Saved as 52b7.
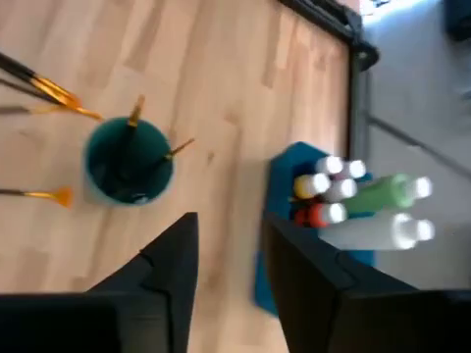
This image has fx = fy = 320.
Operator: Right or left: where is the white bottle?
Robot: right
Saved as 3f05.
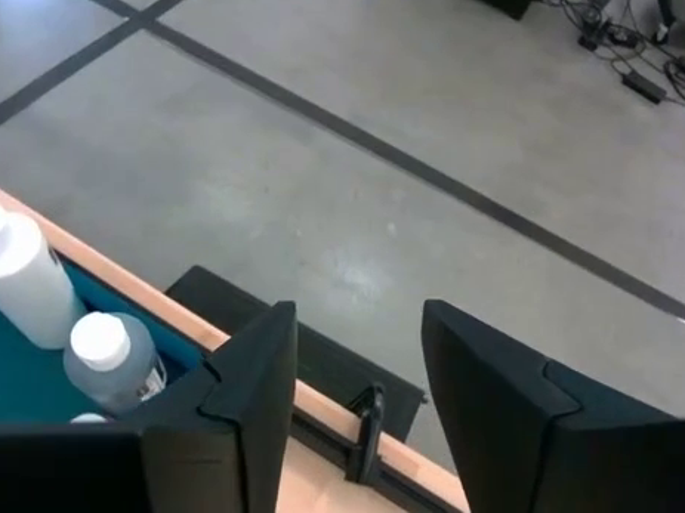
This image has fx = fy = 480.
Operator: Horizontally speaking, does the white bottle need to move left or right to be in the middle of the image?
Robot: right
